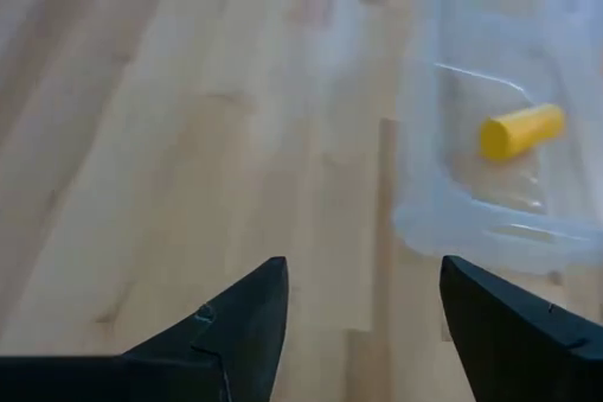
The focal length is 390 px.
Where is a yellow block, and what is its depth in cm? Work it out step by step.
Pixel: (517, 131)
Endpoints: (517, 112), (527, 150)
Span in pixels = sqrt((527 - 517)^2 + (150 - 112)^2) = 39 px
Physical span ≈ 2.8 cm
Depth = focal length * physical span / span in pixels = 390 * 2.8 / 39 = 28.0 cm
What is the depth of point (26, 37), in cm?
25.2
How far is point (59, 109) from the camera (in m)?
0.235
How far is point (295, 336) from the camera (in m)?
0.210
